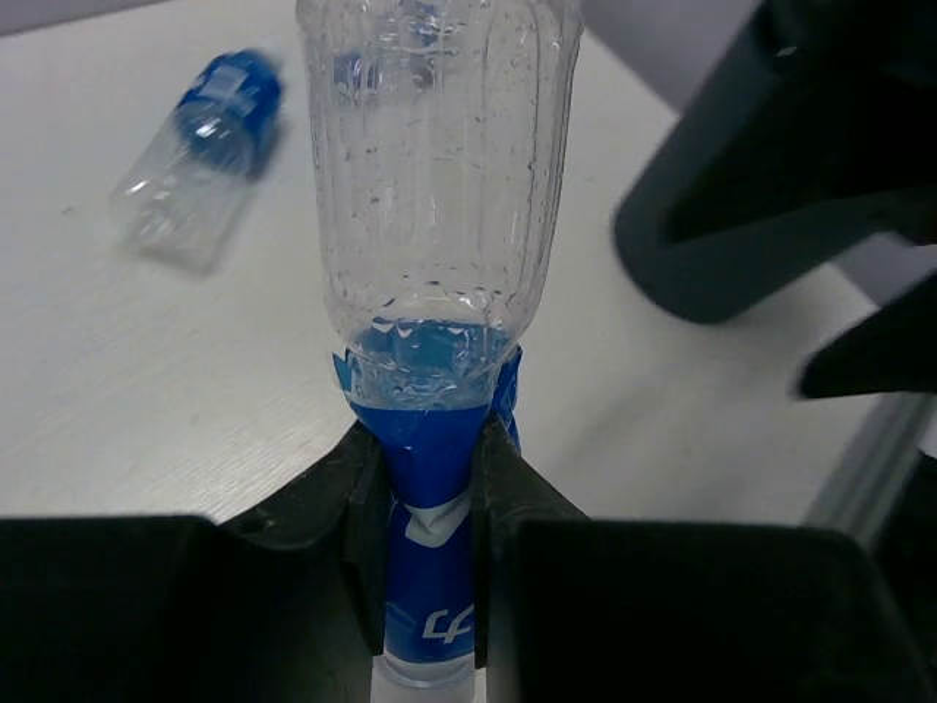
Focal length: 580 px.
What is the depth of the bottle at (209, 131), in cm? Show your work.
Real size ≈ 16.9 cm
Edge pixels: (152, 254), (247, 50)
Size in pixels = √((247 - 152)² + (254 - 50)²) = 225 px
Distance from the camera = focal length · real size / size in pixels = 580 · 16.9 / 225 = 43.6 cm
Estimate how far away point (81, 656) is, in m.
0.030
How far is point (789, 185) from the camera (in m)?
0.219
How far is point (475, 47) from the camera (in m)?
0.107
